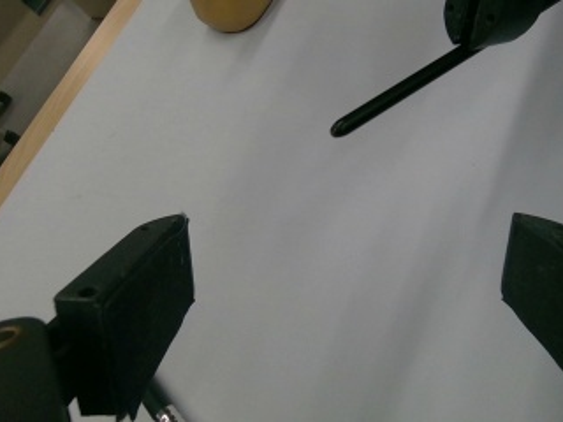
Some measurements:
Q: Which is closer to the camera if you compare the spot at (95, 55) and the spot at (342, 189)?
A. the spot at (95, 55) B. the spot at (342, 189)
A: B.
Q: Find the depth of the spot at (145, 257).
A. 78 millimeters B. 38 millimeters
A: A.
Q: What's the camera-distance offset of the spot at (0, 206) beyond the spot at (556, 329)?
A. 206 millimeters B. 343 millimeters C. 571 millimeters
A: B.
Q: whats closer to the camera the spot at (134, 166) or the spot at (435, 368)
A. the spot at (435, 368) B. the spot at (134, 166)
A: A.
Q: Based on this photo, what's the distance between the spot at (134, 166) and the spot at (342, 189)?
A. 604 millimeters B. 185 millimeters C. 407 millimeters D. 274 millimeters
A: B.
